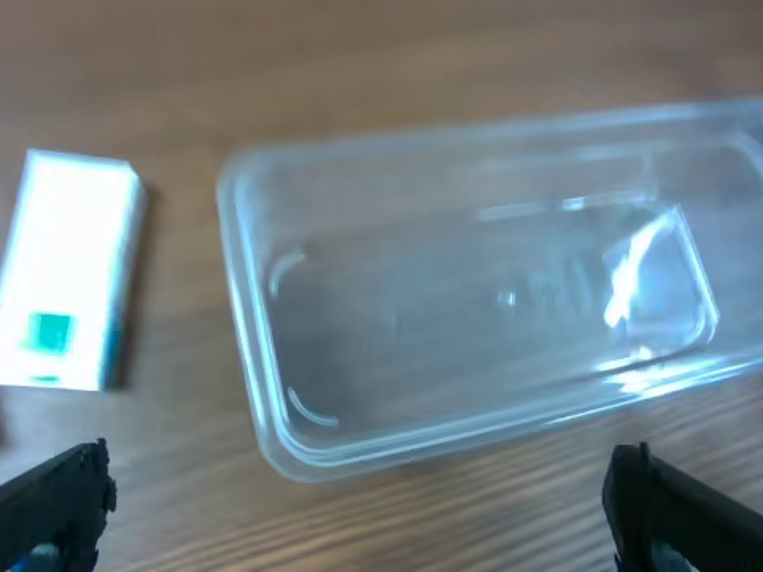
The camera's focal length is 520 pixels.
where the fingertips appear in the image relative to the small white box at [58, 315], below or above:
Below.
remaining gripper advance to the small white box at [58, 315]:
0.148 metres.
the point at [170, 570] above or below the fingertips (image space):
Below.
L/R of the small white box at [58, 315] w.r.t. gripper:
Left.
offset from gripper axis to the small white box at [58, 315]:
0.148 metres left, 0.051 metres down.
